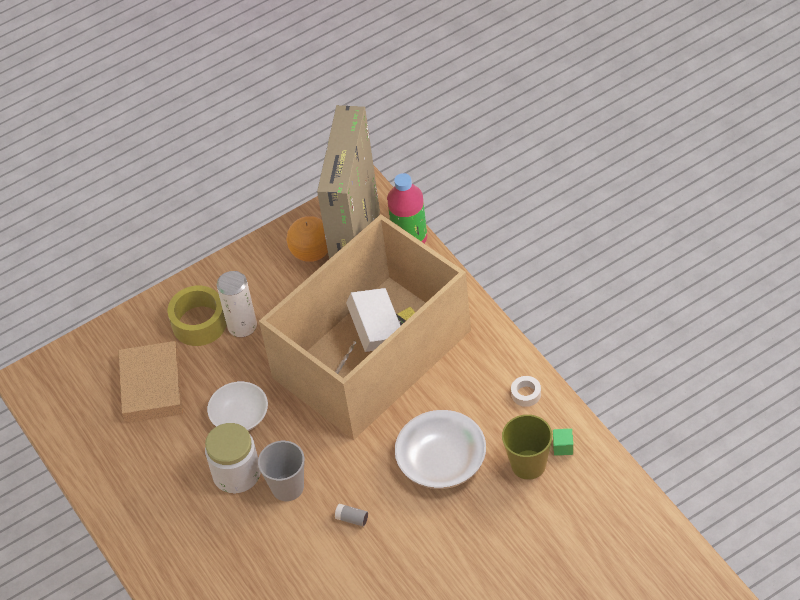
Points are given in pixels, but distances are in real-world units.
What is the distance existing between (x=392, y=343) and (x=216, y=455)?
345 mm

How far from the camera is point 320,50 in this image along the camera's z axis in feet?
16.922

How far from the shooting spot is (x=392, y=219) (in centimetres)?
351.3

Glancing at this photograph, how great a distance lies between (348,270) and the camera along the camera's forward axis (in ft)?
11.170

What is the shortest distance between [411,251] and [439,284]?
7.6 centimetres

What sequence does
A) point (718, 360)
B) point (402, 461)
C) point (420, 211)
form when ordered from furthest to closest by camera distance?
point (718, 360), point (420, 211), point (402, 461)

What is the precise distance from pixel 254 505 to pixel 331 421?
0.203 metres

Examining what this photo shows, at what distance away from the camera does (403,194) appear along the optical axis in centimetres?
346.3

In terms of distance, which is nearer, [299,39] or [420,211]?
[420,211]

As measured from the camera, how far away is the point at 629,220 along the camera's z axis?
186.21 inches

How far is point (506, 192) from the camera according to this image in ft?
15.795

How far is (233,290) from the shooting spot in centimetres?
337.4

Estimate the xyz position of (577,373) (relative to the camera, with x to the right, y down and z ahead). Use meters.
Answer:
(0.408, 0.169, 4.475)

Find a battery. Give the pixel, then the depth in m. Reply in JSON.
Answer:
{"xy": [351, 515], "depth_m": 3.212}

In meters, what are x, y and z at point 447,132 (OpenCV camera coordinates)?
(0.121, -0.425, 4.948)

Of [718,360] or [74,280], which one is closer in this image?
[718,360]

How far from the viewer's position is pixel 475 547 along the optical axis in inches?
125.38

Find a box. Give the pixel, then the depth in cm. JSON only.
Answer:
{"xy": [347, 179], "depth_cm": 329.9}

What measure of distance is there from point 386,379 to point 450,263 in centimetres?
22.6
